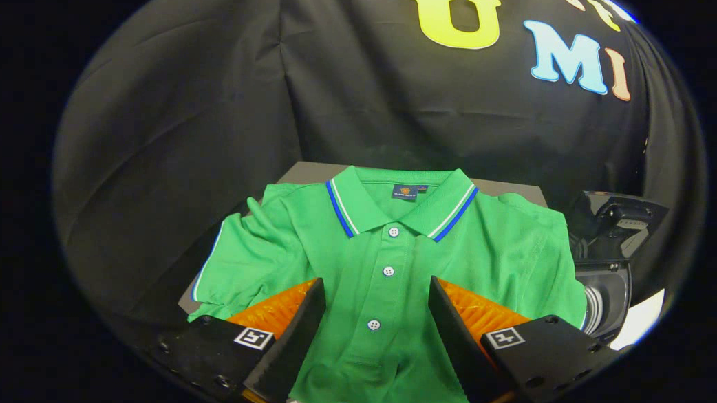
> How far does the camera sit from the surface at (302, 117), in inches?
27.6 in.
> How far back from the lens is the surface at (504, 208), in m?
0.197 m.
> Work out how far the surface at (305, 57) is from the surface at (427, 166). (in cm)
63.3 cm.
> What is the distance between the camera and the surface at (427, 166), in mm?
789 mm.
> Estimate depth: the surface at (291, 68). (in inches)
23.0 in.
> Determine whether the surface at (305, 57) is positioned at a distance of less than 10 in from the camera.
No.
